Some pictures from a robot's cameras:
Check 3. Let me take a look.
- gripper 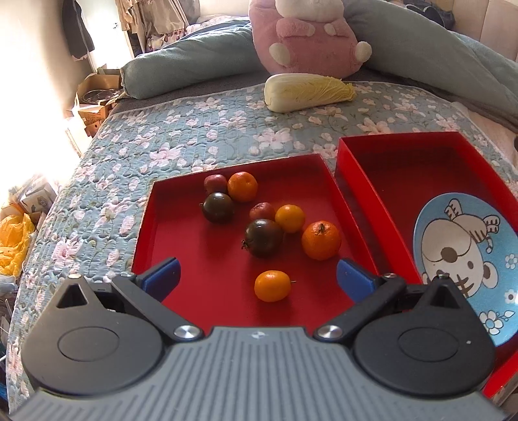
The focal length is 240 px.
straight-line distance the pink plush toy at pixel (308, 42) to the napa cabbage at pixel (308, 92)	19.4 cm
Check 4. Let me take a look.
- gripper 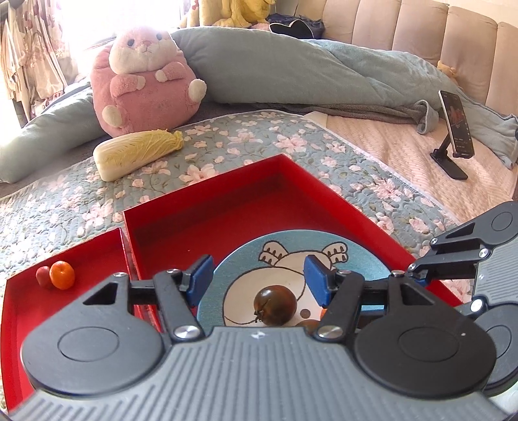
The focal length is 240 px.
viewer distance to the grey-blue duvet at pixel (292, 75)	63.1 cm
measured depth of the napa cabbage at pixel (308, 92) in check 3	44.2 cm
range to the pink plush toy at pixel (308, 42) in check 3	50.2 cm
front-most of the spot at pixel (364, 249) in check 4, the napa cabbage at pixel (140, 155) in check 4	the spot at pixel (364, 249) in check 4
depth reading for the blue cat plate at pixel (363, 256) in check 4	24.7 cm
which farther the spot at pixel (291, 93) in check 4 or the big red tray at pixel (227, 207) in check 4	the spot at pixel (291, 93) in check 4
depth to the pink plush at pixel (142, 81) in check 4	49.5 cm
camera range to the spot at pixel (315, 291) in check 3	22.2 cm
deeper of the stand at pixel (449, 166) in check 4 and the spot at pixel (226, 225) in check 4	the stand at pixel (449, 166) in check 4
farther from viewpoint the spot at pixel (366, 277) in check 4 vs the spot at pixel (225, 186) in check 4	the spot at pixel (225, 186) in check 4
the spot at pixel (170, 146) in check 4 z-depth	47.0 cm
